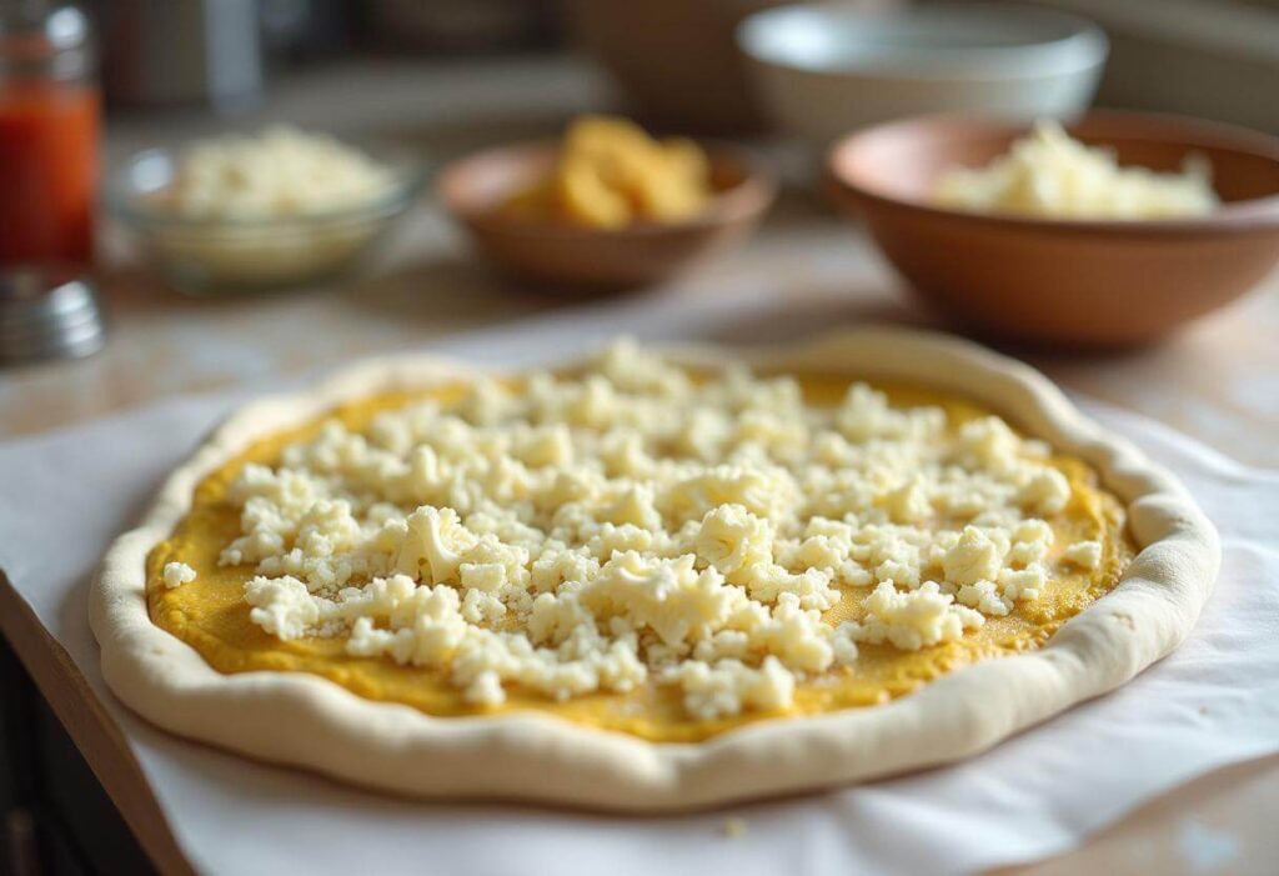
1. How far is the yellow sauce spread on dough near (646,706) from me, looking through this camera (inches)? Round it. Write numbers in words.
Twenty-one inches
2. For this image, determine the depth of the uncooked pizza dough near (651,576). Answer in inches. Round it. Write numbers in words.
Twenty-one inches
3. Checking: how far is the spot at pixel (641,686) from my camera right now (inches)? Round it. Write numbers in words.
Twenty-one inches
4. Next: the glass bowl near (255,238) or the crumbled white cheese topping near (646,534), which is closer to the camera?
The crumbled white cheese topping
5. Which object lies further away from the lens, the spot at pixel (540,239) or the spot at pixel (68,644)?
The spot at pixel (540,239)
